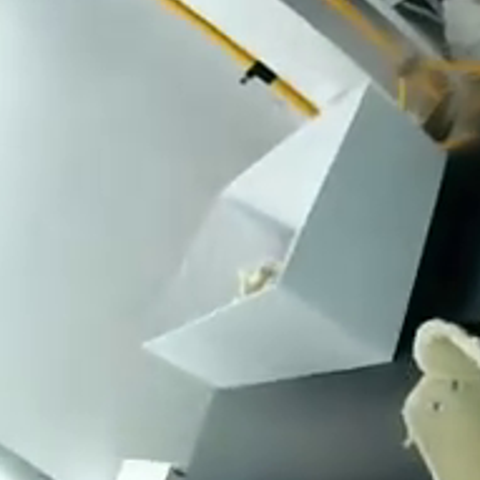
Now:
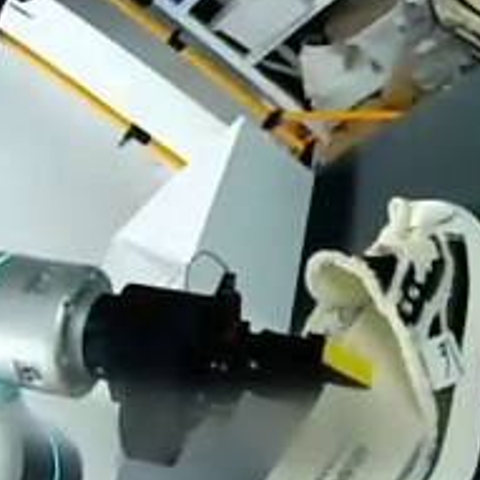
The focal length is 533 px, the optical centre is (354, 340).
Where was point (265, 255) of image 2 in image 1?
[381, 243]
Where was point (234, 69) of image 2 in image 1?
[372, 8]
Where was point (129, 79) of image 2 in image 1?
[255, 13]
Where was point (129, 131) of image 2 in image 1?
[252, 68]
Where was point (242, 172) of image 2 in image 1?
[362, 147]
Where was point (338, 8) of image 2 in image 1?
out of view
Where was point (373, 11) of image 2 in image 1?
out of view
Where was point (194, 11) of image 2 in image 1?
out of view
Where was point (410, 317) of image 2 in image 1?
out of view
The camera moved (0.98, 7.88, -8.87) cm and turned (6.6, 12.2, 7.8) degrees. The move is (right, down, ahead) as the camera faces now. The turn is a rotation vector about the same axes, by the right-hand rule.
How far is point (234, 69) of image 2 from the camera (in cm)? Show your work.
Same point in image 1: (372, 8)
Lens distortion: too large to triangulate
Depth by eye ≈ 233.0 cm
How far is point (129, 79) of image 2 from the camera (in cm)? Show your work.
Same point in image 1: (255, 13)
Lens distortion: too large to triangulate
Depth by eye ≈ 195.5 cm
